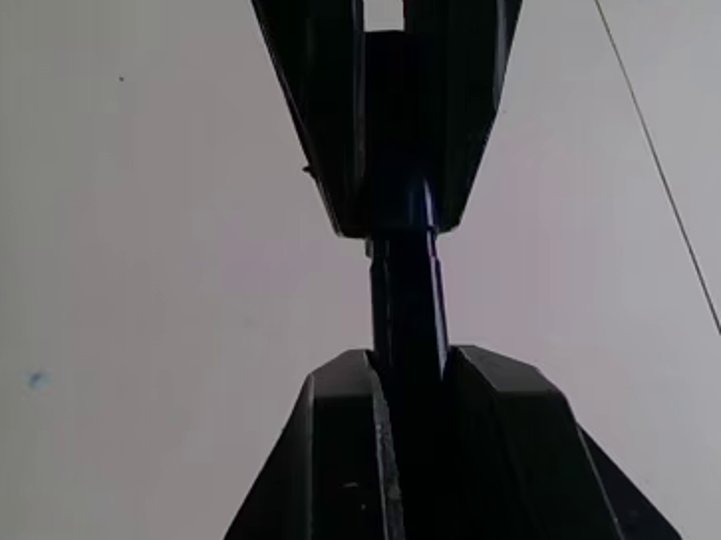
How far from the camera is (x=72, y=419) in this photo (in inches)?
6.51

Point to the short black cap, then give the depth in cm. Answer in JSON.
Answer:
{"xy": [400, 118], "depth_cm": 9.9}

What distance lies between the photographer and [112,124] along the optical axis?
20.4cm

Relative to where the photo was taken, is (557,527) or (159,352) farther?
(159,352)

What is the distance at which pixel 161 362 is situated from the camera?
0.179 m

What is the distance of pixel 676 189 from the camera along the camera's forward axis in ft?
0.869

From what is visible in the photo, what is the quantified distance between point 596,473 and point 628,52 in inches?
9.86

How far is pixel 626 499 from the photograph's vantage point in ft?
0.219

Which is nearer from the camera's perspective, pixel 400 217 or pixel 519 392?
pixel 519 392

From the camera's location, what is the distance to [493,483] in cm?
7.0

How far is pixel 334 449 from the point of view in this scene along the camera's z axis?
72mm

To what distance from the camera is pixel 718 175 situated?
0.273 metres

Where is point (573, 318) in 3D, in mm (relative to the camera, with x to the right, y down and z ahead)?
(60, 14, 228)

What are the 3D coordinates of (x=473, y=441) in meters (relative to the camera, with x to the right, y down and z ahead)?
(0.011, 0.017, 0.077)

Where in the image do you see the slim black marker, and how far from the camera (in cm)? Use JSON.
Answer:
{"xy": [408, 304], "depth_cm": 9.7}

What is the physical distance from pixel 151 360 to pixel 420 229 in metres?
0.100

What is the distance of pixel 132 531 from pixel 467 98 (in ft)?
0.380

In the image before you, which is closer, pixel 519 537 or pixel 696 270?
pixel 519 537
